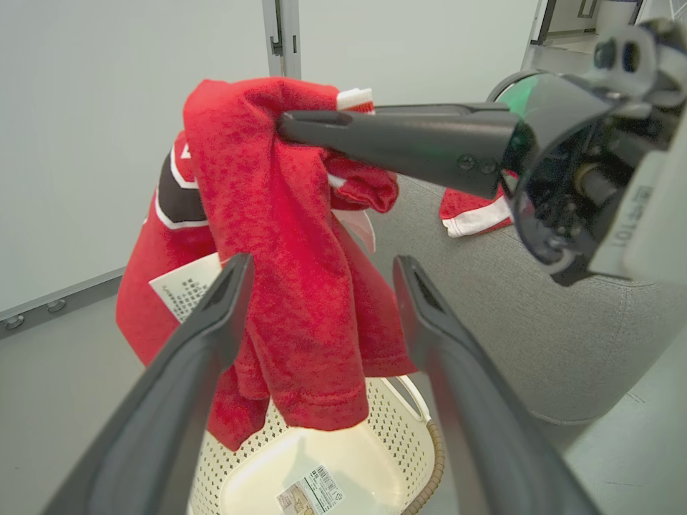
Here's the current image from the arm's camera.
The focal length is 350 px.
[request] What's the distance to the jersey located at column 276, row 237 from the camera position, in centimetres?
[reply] 13.0
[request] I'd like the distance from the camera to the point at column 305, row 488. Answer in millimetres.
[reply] 522
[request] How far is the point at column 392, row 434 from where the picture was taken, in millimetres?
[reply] 533
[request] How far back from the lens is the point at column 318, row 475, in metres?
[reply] 0.537
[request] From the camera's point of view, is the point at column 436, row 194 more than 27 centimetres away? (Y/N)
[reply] Y.
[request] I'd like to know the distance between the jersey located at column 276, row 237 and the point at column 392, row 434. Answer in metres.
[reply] 0.502
